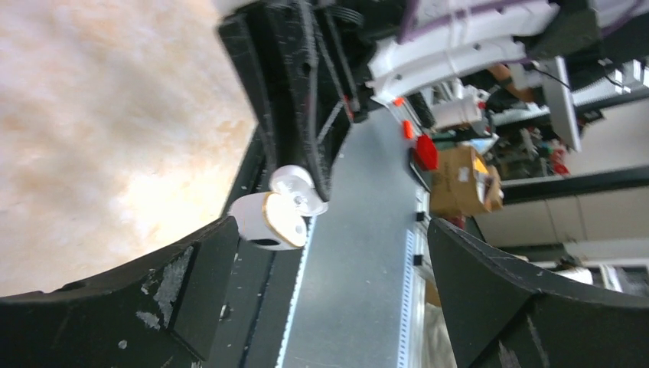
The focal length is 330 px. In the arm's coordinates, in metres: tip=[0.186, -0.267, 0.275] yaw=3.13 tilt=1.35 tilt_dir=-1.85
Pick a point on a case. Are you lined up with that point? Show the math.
Case: at (272, 218)
Spot straight below the gripper: (247, 242)
Gap right in the image ≈ 0.005 m
Gap up in the image ≈ 0.012 m
Image right, in the arm's axes = (cos(yaw), sin(yaw)) = (cos(3.13), sin(3.13)) = (-1.000, 0.012)
Image up, in the arm's axes = (-sin(yaw), cos(yaw)) = (-0.012, -1.000)
Move = gap right × image right + gap up × image up = 0.005 × (-1.000, 0.012) + 0.012 × (-0.012, -1.000) = (-0.005, -0.012) m
Goal = tip + move = (0.186, -0.267) + (-0.005, -0.012) = (0.181, -0.279) m
Distance to move = √((-0.005)² + (-0.012)²) = 0.013 m
Lined up (within 0.02 m)? 0.013 < 0.02, so yes
